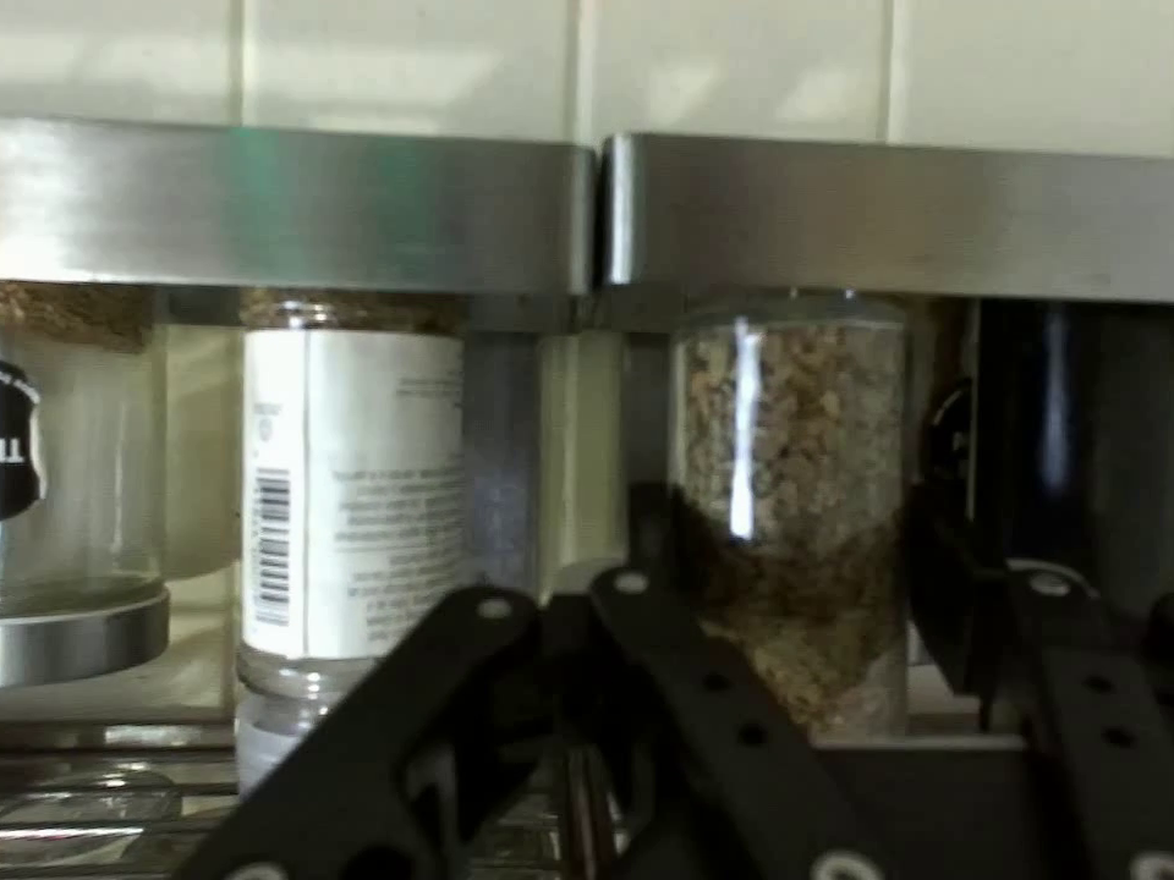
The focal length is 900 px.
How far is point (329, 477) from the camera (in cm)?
15.5
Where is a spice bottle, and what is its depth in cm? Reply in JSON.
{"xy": [790, 414], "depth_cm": 14.0}
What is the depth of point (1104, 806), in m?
0.076
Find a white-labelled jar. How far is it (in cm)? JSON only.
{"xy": [356, 488], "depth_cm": 15.6}
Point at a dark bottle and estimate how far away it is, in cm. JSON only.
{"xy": [1078, 414], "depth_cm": 18.3}
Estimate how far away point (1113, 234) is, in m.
0.153
